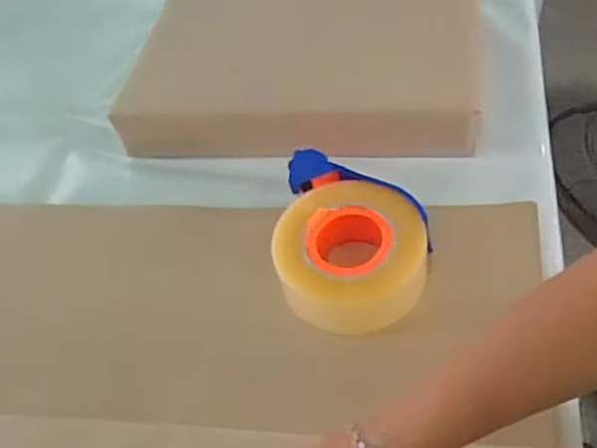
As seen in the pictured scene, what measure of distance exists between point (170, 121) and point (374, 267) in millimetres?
283

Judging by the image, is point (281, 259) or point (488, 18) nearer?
point (281, 259)

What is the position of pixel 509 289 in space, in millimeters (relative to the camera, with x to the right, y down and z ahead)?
(183, 57, 570)

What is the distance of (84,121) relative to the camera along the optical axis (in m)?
0.774

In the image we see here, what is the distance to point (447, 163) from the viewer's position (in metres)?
0.667

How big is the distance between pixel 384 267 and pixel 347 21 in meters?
0.412

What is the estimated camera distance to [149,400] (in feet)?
1.795

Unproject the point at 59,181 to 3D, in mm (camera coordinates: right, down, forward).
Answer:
(-270, -48, 759)

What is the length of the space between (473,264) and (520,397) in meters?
0.224

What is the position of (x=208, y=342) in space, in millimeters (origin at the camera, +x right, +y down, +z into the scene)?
(-77, 101, 568)

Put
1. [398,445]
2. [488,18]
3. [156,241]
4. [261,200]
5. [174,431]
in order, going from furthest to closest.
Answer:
1. [488,18]
2. [261,200]
3. [156,241]
4. [174,431]
5. [398,445]

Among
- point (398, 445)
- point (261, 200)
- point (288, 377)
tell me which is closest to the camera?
point (398, 445)

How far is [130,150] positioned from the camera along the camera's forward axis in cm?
73.1

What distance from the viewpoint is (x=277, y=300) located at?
1.892 feet

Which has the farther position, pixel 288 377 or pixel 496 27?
pixel 496 27

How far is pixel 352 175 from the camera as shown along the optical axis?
1.975 feet

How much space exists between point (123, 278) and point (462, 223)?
0.313 m

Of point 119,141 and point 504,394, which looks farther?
point 119,141

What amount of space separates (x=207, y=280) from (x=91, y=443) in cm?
17.2

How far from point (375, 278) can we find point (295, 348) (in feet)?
0.297

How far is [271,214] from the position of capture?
646mm

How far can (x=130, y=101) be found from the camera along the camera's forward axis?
0.672 meters

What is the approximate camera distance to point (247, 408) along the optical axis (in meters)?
0.532
